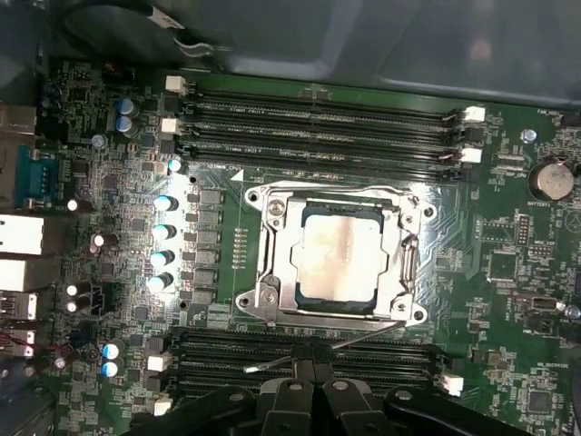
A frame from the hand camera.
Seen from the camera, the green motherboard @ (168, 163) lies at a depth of eighteen centimetres.
